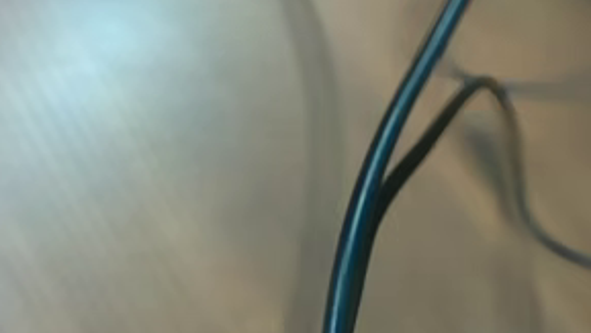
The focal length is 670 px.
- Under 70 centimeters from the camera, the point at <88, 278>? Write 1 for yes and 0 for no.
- 1
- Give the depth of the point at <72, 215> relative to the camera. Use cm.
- Around 33.4 centimeters.
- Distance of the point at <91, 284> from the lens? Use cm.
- Close to 32.9 centimeters.
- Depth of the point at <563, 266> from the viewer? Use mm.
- Looks like 373 millimeters.
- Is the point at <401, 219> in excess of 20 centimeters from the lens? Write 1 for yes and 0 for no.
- 1
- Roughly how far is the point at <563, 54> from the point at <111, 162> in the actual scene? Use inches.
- That's roughly 10.7 inches.
